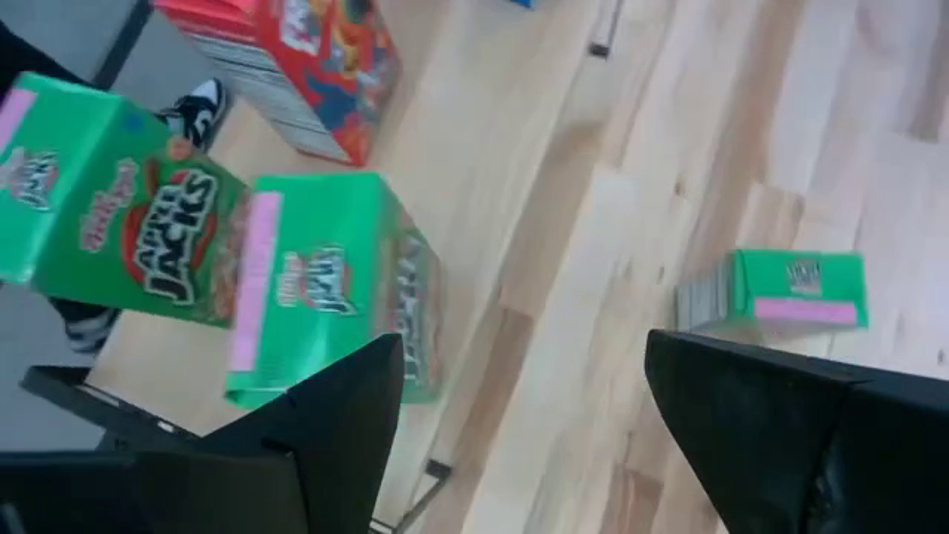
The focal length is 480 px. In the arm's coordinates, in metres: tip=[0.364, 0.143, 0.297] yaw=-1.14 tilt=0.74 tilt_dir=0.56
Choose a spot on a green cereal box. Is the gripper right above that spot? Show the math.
Green cereal box: at (123, 208)
Spot straight below the gripper: (539, 435)
Gap right in the image ≈ -0.146 m
Gap up in the image ≈ 0.065 m
Image right, in the arm's axes = (cos(yaw), sin(yaw)) = (cos(-1.14), sin(-1.14)) = (0.418, -0.909)
Image up, in the arm's axes = (-sin(yaw), cos(yaw)) = (0.909, 0.418)
Move = gap right * image right + gap up * image up = -0.146 * (0.418, -0.909) + 0.065 * (0.909, 0.418) = (-0.002, 0.160) m
New position = tip + move = (0.364, 0.143) + (-0.002, 0.160) = (0.362, 0.303) m
Distance to move = sqrt((-0.002)^2 + 0.160^2) = 0.160 m
Lined up (within 0.02 m)? 0.160 >= 0.02, so no
